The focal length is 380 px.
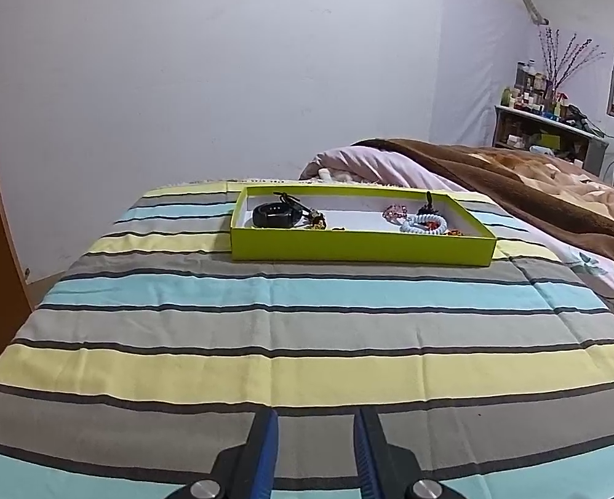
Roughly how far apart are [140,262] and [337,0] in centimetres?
153.6

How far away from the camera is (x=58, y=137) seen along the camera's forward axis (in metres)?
1.053

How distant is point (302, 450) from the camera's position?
17.7cm

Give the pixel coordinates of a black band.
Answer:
(276, 215)

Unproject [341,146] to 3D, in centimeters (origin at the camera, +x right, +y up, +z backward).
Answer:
(15.6, 48.1, -170.2)

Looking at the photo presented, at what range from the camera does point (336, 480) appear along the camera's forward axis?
15.9cm

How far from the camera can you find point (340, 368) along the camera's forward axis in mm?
237

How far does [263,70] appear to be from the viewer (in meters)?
1.365

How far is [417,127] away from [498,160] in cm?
95.7

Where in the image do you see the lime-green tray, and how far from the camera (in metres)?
(362, 250), 0.366 metres

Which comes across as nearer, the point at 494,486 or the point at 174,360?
the point at 494,486

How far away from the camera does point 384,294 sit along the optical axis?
0.321 m

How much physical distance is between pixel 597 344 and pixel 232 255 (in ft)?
1.171

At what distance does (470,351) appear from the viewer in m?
0.256

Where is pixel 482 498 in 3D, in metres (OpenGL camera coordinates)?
(0.090, -0.121, -0.144)

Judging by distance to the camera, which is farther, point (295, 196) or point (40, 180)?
point (40, 180)

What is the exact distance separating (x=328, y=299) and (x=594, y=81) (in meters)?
2.836

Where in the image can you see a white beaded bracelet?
(424, 225)

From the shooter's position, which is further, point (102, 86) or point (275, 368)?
point (102, 86)

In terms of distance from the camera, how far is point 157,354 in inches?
9.46
